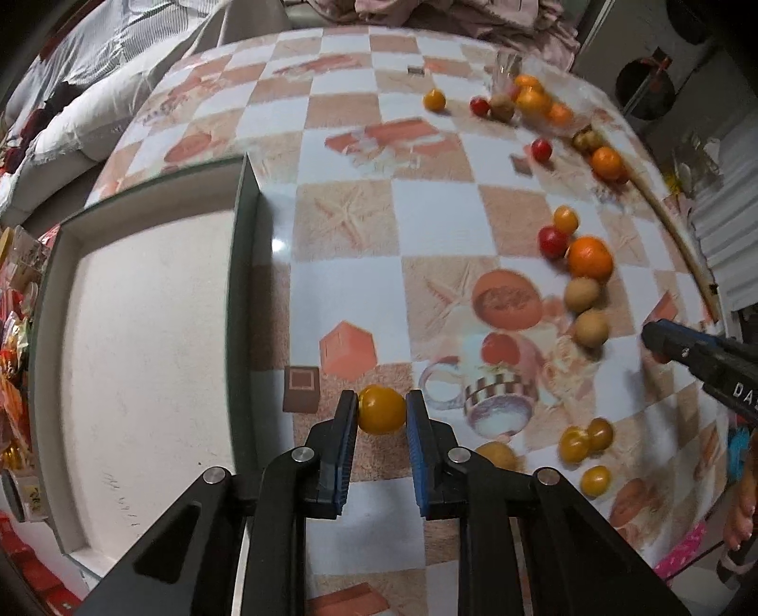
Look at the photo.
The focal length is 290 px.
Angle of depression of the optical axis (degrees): 72 deg
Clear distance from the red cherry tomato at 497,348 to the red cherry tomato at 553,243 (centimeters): 7 cm
